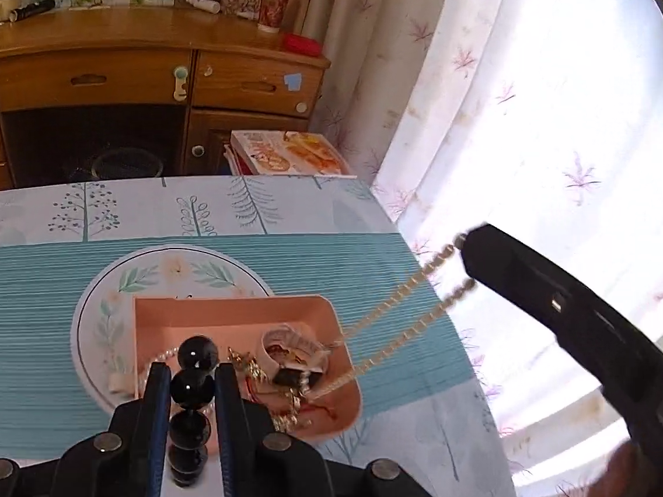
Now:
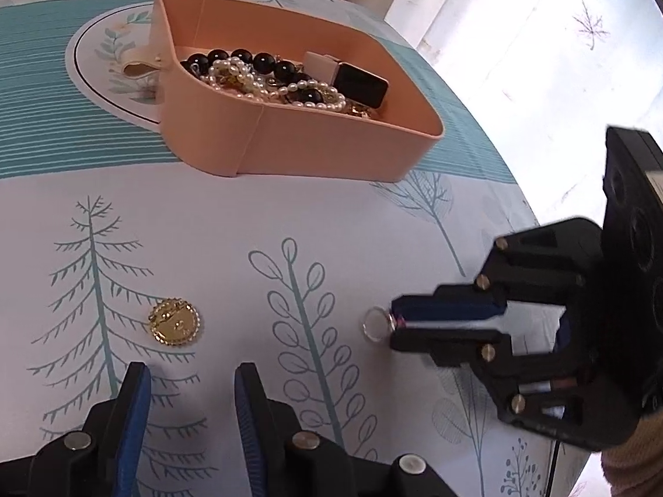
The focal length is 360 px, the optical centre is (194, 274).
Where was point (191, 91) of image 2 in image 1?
hidden
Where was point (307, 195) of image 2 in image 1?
hidden
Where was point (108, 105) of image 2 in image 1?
[103, 403]
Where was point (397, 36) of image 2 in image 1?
[379, 216]
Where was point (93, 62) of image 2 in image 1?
[91, 347]
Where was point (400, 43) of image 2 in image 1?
[383, 229]
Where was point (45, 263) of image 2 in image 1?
out of view
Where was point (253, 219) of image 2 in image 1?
out of view
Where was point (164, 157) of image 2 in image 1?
hidden
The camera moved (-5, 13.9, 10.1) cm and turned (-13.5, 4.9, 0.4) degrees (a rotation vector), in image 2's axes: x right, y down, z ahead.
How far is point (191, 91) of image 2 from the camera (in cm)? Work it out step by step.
Match in image 1: hidden, so can't triangulate
Estimated depth: about 14.0 cm
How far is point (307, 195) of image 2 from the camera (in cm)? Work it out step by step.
Match in image 1: hidden, so can't triangulate
Estimated depth: about 18.3 cm
